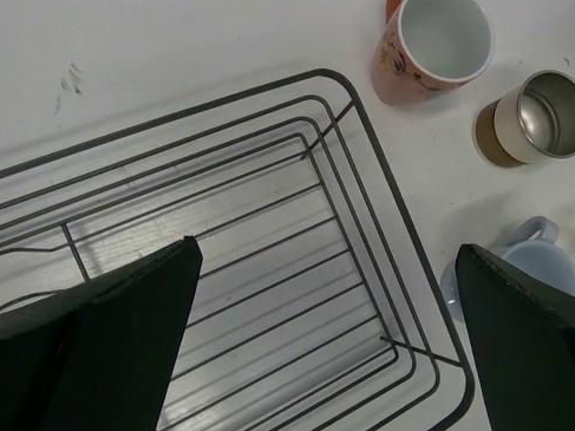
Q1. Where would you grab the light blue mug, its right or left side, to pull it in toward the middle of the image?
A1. left

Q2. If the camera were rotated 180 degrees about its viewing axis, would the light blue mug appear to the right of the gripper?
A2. no

